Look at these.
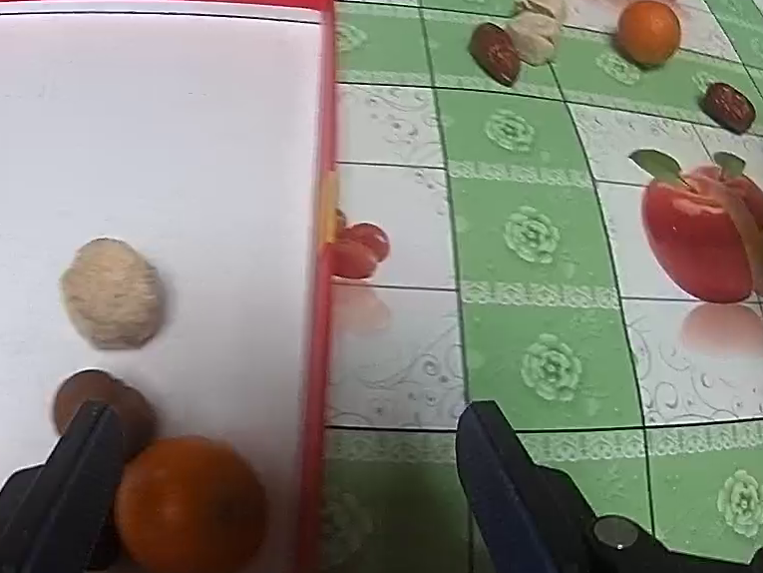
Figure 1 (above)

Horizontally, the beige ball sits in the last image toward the left.
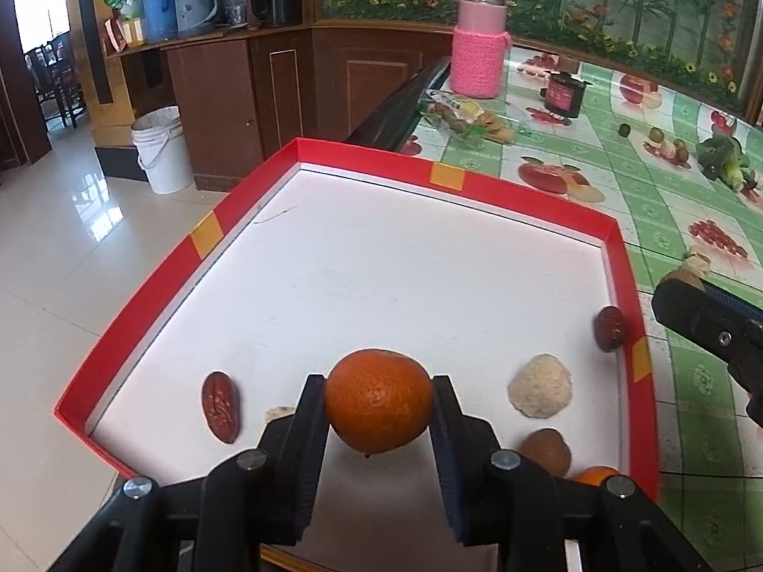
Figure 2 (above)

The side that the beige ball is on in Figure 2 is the right.
